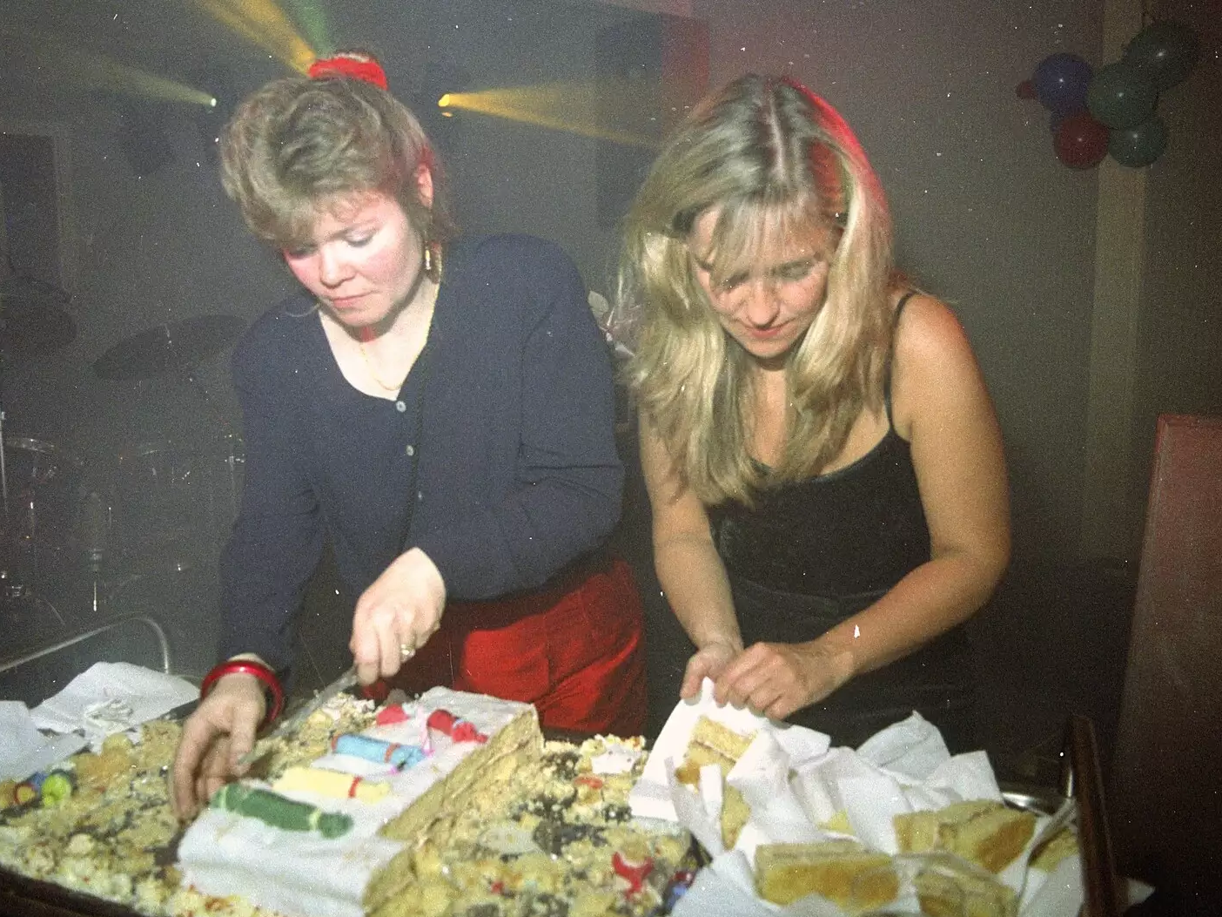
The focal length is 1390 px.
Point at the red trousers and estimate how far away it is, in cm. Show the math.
Position in the image: (547, 651)
Edge pixels: (372, 690), (641, 648)
Span in pixels = √((641 - 372)² + (690 - 648)²) = 272 px
Physical span ≈ 34.7 cm
Distance = focal length × physical span / span in pixels = 1390 × 34.7 / 272 = 177.3 cm
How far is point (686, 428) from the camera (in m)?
1.68
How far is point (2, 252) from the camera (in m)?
3.26
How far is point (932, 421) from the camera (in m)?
1.56
